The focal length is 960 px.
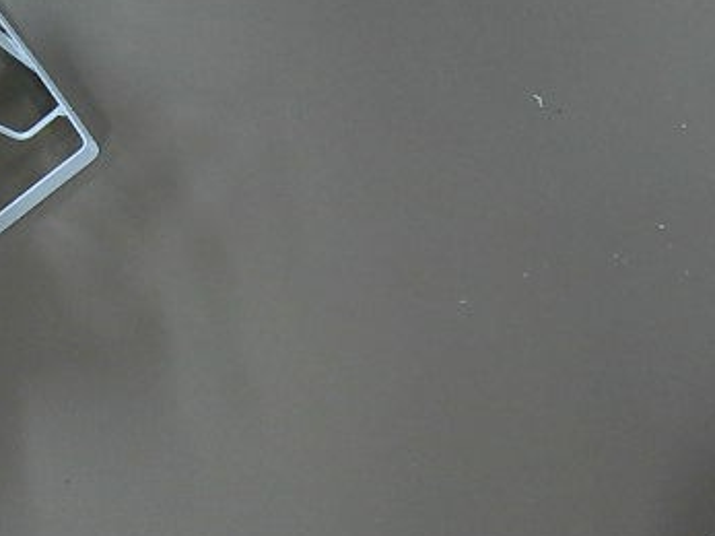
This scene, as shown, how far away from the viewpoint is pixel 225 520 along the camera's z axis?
456 mm

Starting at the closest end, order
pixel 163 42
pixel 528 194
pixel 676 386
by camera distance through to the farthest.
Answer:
pixel 676 386 < pixel 528 194 < pixel 163 42

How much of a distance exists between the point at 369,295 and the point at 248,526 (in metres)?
0.12

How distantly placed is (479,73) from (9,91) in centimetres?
24.5

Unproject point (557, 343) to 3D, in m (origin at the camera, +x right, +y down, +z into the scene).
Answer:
(0.093, 0.035, 0.443)

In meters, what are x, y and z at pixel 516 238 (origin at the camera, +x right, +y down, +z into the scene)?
(0.076, -0.014, 0.456)

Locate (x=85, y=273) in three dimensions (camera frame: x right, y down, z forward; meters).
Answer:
(-0.138, 0.003, 0.491)

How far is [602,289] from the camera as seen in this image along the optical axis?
0.44 meters

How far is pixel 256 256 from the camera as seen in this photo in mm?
477

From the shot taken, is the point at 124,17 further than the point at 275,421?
Yes

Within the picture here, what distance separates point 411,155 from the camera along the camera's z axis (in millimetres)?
472

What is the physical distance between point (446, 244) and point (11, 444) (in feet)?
0.78

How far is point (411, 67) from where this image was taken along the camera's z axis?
48.1 centimetres

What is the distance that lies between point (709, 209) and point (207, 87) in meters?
0.26

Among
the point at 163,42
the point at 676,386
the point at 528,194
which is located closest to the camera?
the point at 676,386

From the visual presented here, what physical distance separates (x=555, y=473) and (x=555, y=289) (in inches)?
3.35

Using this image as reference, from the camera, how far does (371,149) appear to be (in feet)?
1.56

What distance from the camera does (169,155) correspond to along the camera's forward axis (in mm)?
495

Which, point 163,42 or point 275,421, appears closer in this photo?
point 275,421

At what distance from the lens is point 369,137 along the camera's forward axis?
1.567 feet

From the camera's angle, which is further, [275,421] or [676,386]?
[275,421]

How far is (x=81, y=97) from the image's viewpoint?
50.9cm

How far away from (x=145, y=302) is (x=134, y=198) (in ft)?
0.18
